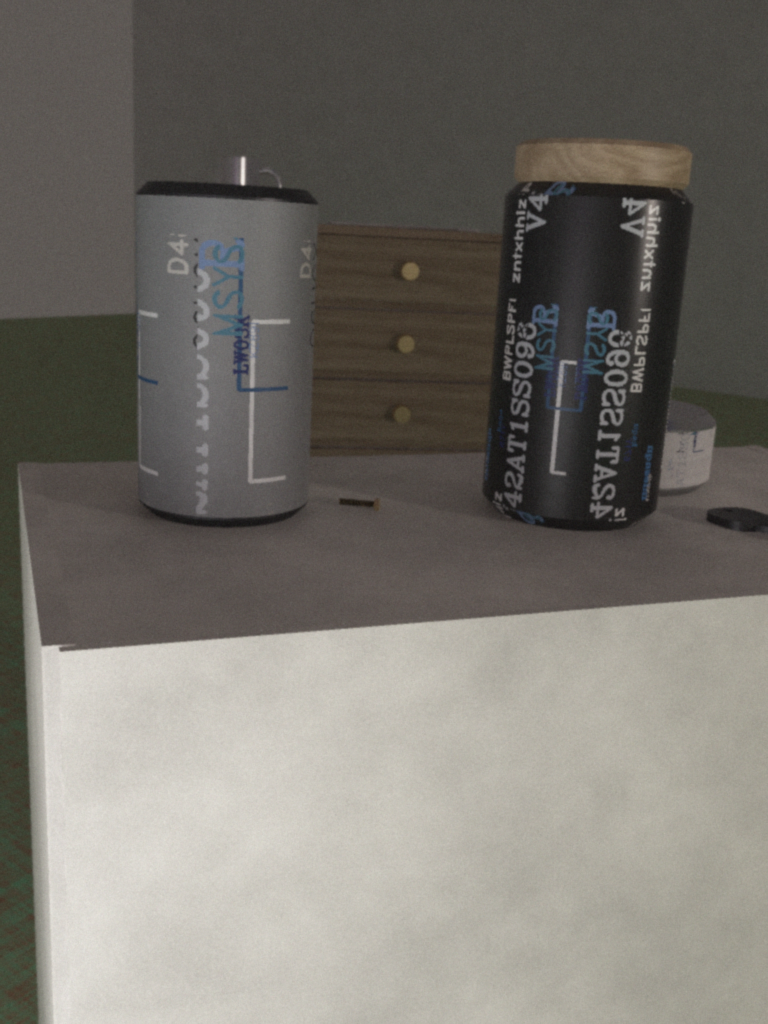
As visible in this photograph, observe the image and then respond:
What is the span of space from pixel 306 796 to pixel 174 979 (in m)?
0.07

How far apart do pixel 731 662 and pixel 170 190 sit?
0.25 metres

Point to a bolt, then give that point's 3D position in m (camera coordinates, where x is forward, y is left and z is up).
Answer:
[361,503], at (0.432, 0.009, 0.003)

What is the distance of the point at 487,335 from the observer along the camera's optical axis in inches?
62.29

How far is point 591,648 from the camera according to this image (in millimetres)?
336

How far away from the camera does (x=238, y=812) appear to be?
1.012 feet

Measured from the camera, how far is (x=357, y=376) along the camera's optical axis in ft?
5.19

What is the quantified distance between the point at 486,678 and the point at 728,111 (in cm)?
387.3

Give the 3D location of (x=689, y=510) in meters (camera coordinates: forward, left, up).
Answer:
(0.459, -0.131, 0.001)

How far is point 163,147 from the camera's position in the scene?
539.8 centimetres

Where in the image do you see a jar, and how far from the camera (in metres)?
[586,331], 0.393 metres

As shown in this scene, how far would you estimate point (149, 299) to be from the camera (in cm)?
38.1

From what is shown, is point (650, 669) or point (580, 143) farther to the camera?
point (580, 143)

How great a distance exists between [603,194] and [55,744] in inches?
10.19

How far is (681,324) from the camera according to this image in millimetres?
3959

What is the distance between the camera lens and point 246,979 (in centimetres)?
32.4

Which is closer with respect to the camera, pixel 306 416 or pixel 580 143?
pixel 580 143

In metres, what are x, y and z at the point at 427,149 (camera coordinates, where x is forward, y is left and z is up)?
(4.477, -0.182, 1.515)

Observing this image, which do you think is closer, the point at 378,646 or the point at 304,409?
the point at 378,646
